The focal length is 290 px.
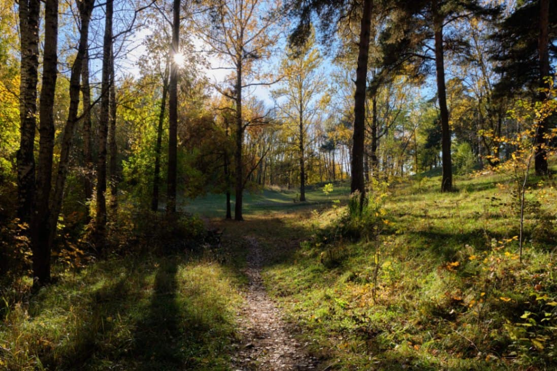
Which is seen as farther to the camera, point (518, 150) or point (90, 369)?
point (518, 150)

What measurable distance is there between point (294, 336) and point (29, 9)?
7.29 m

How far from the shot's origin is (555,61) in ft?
42.3

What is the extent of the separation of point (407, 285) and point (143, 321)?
4297mm

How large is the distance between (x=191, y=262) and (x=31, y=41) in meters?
6.00

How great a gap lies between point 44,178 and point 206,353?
4.25 m

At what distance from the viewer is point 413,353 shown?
11.4ft

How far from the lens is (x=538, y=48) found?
11078 millimetres

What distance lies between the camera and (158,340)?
3951mm

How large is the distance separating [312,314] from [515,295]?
9.76 ft

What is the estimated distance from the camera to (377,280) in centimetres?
555

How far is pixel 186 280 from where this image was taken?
6453mm

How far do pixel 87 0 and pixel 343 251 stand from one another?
25.6 ft

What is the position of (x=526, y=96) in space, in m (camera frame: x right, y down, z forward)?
(11.79, -4.23, 13.62)

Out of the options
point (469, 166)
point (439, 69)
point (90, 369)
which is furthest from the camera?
point (469, 166)

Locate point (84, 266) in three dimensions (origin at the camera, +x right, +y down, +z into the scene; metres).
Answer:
(-4.73, 1.97, 6.99)

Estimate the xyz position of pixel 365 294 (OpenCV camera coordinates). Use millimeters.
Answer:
(1596, 1982, 5242)

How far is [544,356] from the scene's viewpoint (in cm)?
281

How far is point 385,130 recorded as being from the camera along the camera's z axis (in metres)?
21.4

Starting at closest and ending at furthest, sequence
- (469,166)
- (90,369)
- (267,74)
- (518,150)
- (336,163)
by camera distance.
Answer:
(90,369) < (518,150) < (267,74) < (469,166) < (336,163)

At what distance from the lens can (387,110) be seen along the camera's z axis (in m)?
22.8

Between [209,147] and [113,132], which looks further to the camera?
[209,147]

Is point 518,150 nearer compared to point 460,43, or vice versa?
point 518,150
